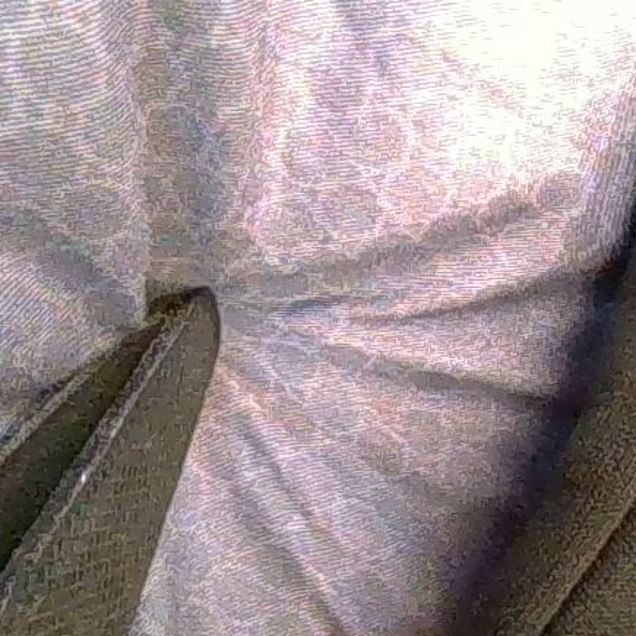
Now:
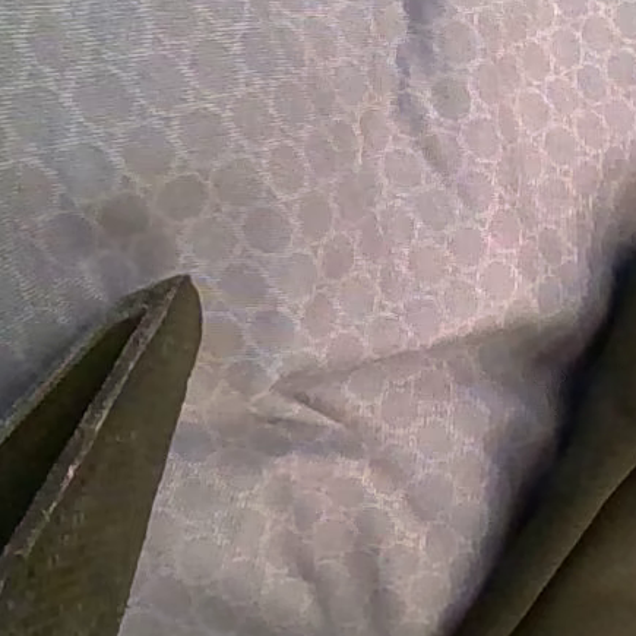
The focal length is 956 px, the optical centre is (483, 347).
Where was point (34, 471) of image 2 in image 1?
on the gripper
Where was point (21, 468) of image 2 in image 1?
on the gripper
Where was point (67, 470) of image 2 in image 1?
on the gripper
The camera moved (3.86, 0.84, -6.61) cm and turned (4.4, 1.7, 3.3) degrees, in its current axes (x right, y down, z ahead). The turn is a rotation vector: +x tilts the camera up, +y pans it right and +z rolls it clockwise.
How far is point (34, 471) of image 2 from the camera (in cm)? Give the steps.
Same point in image 1: it moves with the camera, so can't triangulate
Depth ≈ 9.1 cm
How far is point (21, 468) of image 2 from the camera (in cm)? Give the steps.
Same point in image 1: it moves with the camera, so can't triangulate
Depth ≈ 8.9 cm
